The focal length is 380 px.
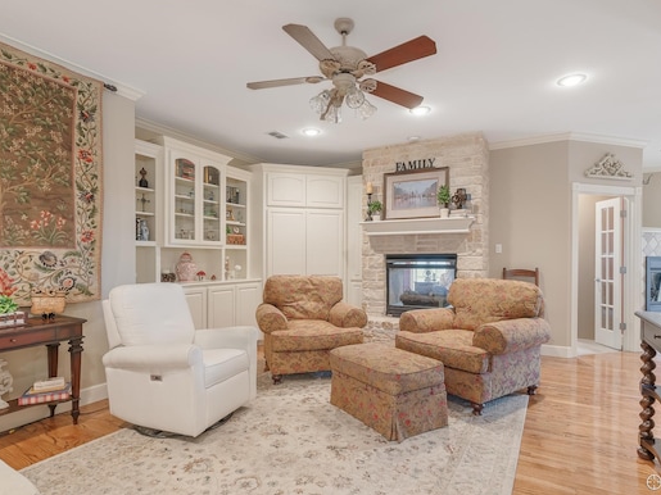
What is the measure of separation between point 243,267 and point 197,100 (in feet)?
7.86

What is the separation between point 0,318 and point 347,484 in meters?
2.20

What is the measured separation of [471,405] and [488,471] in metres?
0.92

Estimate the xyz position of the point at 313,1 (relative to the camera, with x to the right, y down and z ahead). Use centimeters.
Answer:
(-9, -136, 213)

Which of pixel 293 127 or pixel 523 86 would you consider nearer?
pixel 523 86

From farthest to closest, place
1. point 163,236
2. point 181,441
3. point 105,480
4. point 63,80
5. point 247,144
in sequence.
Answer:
point 247,144
point 163,236
point 63,80
point 181,441
point 105,480

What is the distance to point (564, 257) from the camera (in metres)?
4.37

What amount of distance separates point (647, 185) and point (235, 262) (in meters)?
6.26

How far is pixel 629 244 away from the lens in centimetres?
464

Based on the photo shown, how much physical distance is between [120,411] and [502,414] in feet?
8.68

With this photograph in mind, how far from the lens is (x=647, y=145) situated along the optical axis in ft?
15.2

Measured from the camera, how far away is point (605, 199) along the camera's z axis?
5.32m

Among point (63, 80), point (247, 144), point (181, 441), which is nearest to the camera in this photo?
point (181, 441)

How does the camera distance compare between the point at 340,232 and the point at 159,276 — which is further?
the point at 340,232

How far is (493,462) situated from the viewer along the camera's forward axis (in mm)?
2134

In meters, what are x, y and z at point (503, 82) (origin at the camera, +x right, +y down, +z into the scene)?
(1.40, -1.33, 3.08)

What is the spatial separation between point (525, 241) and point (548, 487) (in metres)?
3.23

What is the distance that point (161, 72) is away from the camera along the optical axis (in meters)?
3.01

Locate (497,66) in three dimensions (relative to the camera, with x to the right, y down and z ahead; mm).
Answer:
(1231, -1338, 2805)

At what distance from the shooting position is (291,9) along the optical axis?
2.21 m

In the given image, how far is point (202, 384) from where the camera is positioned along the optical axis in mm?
2378

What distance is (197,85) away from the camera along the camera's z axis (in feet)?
10.6

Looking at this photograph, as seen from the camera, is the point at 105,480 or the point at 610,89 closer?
the point at 105,480
